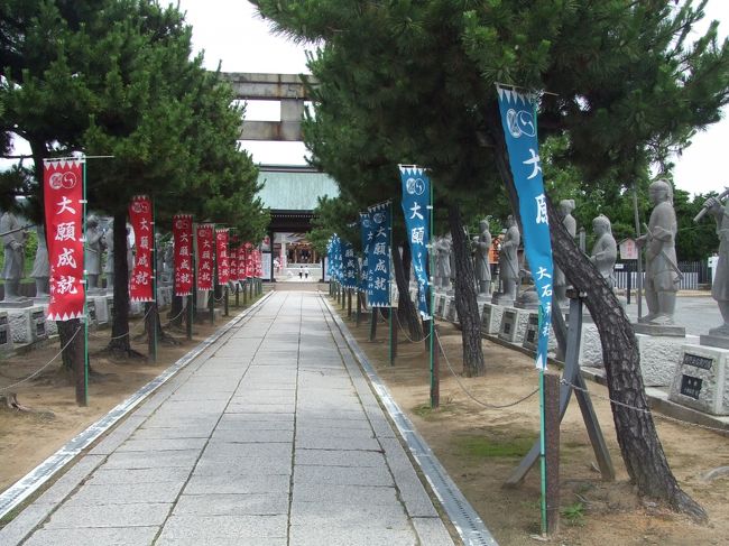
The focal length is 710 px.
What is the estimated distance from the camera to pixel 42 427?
757 centimetres

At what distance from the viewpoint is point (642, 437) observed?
4.96 metres

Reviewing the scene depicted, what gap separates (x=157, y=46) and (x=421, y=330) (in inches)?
331

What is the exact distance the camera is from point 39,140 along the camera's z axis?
31.7 ft

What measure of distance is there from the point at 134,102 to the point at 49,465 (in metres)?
5.31

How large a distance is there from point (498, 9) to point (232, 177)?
49.7 feet

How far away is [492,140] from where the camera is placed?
5945 mm

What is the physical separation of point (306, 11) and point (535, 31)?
175 centimetres

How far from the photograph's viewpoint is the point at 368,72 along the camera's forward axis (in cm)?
566

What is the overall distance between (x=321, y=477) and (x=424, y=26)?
355 cm

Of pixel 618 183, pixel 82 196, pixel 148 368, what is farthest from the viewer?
pixel 148 368

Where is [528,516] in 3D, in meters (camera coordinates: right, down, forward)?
(1.13, 1.68, 4.93)

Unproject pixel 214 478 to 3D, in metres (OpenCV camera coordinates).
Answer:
(-1.19, 1.63, 5.68)

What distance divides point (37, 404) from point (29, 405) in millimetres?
108

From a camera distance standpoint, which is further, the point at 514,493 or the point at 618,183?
the point at 618,183

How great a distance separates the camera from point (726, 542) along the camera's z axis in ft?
14.4

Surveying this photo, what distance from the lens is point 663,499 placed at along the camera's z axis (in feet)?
15.8

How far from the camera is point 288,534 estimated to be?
449cm

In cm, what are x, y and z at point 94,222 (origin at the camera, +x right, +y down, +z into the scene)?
(-778, -146, 2059)

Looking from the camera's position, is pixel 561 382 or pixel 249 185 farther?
pixel 249 185

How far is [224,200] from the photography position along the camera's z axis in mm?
18453

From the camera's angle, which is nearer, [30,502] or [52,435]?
[30,502]

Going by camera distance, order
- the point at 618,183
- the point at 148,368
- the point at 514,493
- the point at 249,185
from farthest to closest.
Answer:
the point at 249,185
the point at 148,368
the point at 618,183
the point at 514,493
